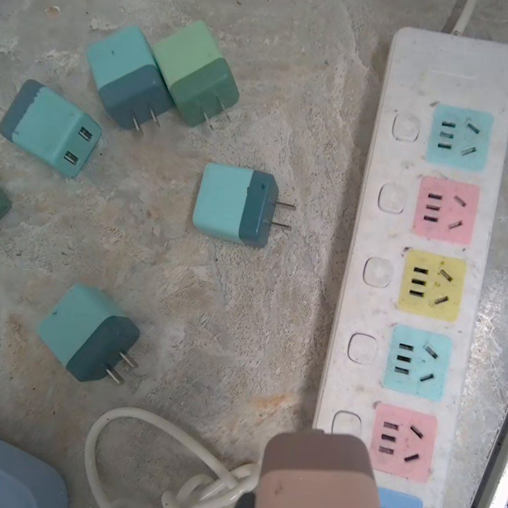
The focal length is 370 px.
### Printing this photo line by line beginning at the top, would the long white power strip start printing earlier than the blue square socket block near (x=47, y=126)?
No

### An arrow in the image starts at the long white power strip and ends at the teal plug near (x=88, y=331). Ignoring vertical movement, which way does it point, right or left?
Left

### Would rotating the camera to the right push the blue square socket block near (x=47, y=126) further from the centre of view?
Yes

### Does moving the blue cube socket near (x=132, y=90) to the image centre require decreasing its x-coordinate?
No

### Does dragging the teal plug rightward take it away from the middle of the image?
No

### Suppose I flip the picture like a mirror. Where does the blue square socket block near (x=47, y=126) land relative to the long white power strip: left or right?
Right

